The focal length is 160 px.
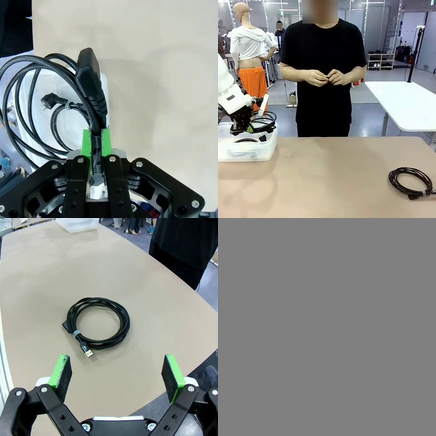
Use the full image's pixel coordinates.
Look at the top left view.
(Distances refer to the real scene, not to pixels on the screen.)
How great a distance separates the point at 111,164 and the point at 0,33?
0.687 meters

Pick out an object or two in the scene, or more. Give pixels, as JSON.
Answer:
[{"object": "glossy black power cable", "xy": [91, 87]}]

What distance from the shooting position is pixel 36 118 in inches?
16.07

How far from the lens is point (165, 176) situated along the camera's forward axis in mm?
93

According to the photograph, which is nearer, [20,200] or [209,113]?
[20,200]

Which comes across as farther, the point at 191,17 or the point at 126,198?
the point at 191,17

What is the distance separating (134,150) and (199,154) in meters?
0.163

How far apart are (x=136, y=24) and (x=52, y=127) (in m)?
0.347

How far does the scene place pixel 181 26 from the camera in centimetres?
26.7

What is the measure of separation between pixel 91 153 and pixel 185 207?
7.8 cm

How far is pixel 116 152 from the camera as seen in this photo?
124mm

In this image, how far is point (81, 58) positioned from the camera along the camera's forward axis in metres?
0.123

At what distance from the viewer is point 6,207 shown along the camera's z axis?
6.4 centimetres

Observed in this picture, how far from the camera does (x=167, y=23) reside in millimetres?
274

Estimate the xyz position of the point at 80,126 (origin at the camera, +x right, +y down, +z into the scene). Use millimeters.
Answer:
(-74, 44, 423)

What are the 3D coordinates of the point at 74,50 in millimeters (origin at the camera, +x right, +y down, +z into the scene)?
(-79, -138, 365)

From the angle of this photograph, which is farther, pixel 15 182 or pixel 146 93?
pixel 15 182

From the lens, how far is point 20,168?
2.497m
